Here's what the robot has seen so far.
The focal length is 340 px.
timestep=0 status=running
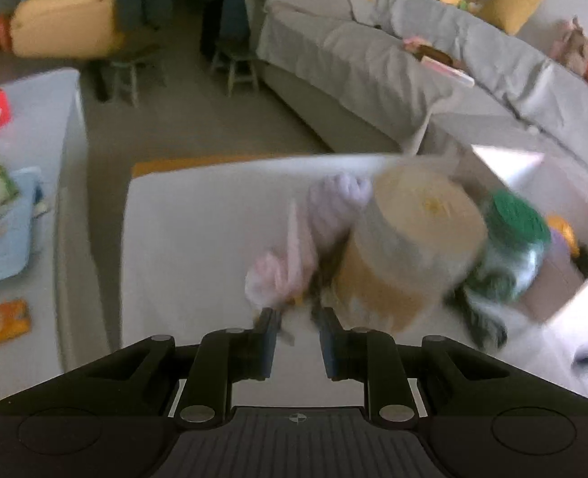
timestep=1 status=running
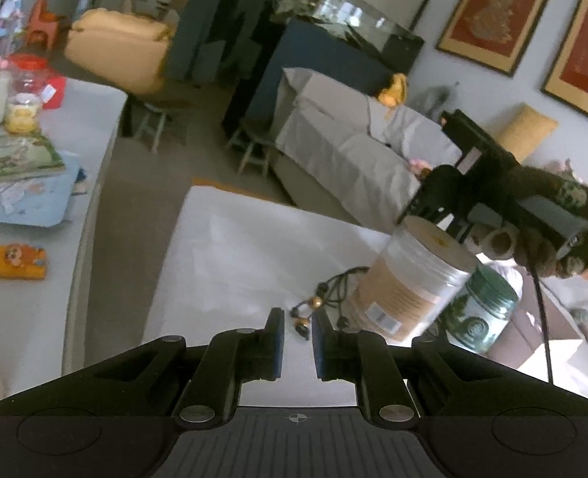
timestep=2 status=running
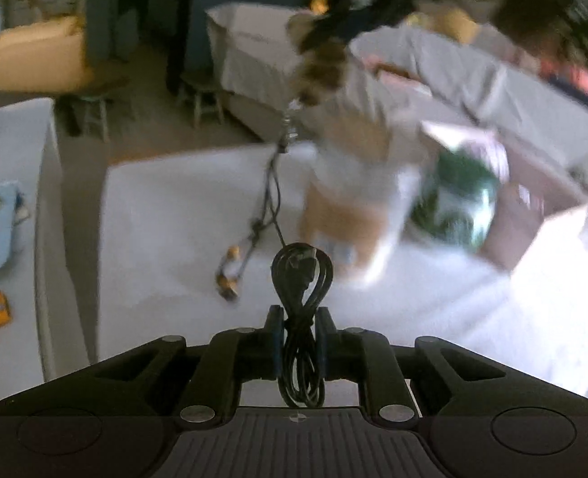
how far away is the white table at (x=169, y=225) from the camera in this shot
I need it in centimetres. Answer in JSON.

{"answer_cm": 23.9}

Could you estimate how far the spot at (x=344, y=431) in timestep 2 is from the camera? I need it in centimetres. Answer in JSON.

{"answer_cm": 5.5}

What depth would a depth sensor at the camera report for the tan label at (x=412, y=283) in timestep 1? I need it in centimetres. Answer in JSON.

{"answer_cm": 24.0}

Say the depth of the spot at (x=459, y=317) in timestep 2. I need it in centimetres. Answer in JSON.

{"answer_cm": 22.1}

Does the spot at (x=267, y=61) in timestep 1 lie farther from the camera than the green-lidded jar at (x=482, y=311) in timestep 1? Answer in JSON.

{"answer": true}

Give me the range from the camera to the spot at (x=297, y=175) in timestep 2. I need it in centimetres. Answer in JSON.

{"answer_cm": 32.7}

